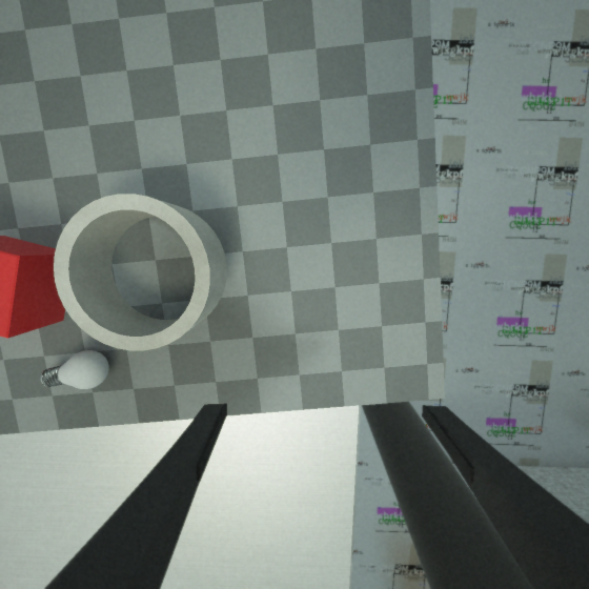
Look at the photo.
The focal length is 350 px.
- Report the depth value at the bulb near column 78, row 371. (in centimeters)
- 23.9 centimeters
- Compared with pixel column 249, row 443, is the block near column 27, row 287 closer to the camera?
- Yes
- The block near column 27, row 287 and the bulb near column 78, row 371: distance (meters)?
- 0.064 meters
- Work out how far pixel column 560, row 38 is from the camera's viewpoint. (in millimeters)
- 1063 millimeters
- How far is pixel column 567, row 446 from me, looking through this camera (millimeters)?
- 1251 millimeters
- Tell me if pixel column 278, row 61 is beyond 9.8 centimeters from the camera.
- Yes
